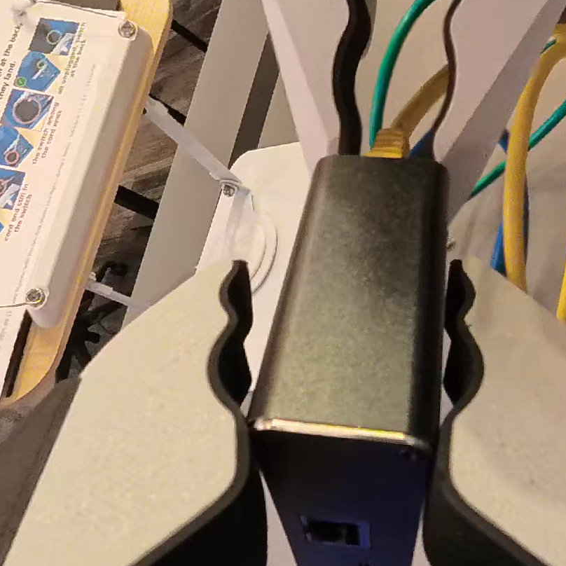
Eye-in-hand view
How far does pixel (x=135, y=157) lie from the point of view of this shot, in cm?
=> 288.0 centimeters
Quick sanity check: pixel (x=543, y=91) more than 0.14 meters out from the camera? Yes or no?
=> yes
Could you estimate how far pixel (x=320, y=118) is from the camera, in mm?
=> 132 millimeters
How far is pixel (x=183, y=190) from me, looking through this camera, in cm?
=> 69.0 centimeters
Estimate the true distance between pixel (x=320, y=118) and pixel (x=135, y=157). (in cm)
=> 289.0 centimeters
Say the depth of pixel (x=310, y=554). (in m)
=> 0.105 meters
